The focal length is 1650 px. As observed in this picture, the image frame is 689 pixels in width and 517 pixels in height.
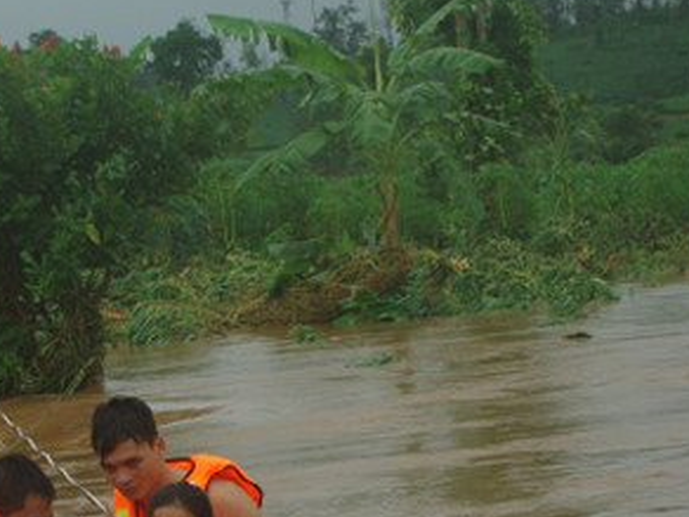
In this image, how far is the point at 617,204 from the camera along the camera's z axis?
92.2ft

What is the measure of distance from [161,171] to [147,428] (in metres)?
11.2

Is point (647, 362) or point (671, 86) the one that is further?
point (671, 86)

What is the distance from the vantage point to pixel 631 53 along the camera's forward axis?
204ft

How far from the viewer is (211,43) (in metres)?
44.3

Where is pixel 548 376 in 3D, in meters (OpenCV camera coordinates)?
(1.74, 1.01, 14.30)

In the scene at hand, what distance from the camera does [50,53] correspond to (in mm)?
15564

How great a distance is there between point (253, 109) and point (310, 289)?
23.8 feet

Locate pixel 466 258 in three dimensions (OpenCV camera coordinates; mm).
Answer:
(1679, 4, 23178)

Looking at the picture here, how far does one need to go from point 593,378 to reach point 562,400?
109cm

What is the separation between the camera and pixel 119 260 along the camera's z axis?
613 inches

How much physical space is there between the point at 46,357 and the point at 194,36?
29.0m

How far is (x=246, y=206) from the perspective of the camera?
2800 cm

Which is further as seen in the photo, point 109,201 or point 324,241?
point 324,241

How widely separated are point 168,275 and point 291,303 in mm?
3803

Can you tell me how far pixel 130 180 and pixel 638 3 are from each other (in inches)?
2177

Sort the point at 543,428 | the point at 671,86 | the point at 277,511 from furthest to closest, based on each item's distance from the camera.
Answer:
the point at 671,86
the point at 543,428
the point at 277,511

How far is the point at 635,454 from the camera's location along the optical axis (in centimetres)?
1003

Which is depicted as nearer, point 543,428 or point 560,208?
point 543,428

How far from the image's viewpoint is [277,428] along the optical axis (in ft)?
42.1

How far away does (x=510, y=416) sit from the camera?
12195mm

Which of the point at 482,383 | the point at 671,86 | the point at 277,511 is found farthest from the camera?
the point at 671,86

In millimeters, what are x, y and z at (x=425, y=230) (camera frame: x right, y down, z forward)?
(1236, -430, 25492)
